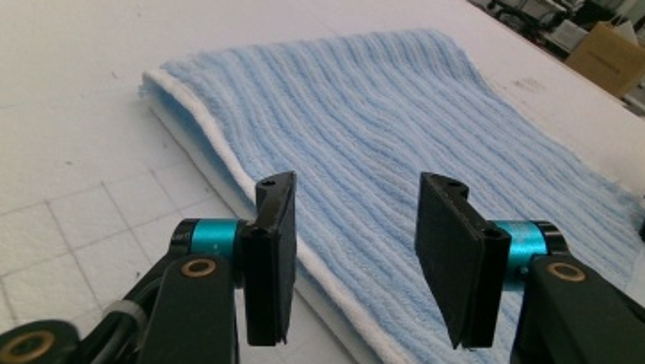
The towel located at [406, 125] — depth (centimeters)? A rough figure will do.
26
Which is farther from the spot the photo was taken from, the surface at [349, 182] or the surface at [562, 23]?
surface at [562, 23]
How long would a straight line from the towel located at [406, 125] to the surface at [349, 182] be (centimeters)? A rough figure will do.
8
